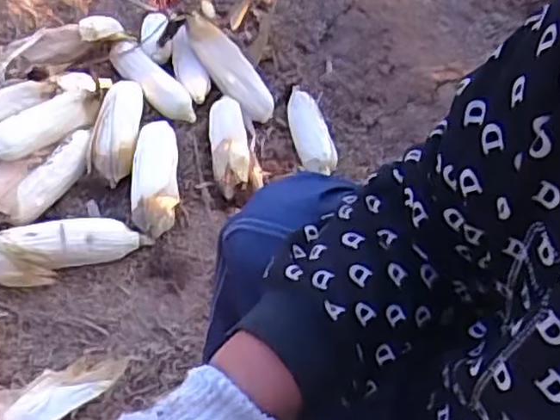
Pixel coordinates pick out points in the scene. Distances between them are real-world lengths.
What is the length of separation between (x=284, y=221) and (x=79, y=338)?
20.54 inches

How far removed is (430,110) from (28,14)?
84.8cm

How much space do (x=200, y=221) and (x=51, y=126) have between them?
29.4 cm

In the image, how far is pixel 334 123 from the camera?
1267mm

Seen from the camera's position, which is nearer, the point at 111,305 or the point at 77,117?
the point at 111,305

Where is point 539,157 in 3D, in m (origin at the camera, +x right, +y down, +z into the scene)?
(0.109, -0.022, 0.283)

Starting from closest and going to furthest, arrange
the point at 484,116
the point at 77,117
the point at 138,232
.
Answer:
the point at 484,116 < the point at 138,232 < the point at 77,117

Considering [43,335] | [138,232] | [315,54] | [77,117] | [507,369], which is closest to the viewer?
[507,369]

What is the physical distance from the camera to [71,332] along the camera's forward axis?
2.985 feet

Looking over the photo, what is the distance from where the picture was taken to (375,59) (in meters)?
1.31

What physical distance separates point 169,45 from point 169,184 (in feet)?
1.17

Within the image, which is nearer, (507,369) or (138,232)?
(507,369)

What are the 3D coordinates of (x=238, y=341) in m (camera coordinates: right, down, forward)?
(-0.024, 0.077, 0.391)

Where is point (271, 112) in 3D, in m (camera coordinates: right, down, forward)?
(-0.016, -0.184, 1.263)

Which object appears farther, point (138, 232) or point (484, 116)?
point (138, 232)

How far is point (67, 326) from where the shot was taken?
3.003 ft

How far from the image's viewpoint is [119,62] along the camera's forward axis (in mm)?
1235

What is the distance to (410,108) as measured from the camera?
1.20 meters

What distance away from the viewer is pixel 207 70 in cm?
123.2

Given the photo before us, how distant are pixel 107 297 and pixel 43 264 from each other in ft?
0.33

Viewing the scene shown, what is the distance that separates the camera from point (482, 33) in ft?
4.41

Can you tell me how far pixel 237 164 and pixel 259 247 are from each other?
58.8 cm

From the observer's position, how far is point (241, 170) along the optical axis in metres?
1.08
